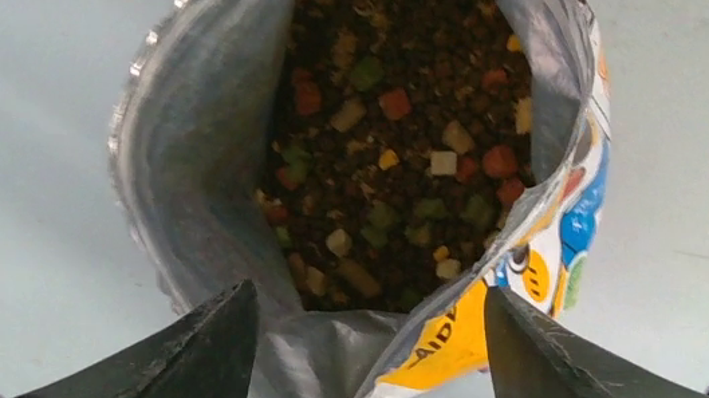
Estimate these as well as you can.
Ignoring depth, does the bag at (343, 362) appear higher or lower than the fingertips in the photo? lower
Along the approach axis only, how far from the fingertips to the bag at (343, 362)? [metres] 0.011 metres
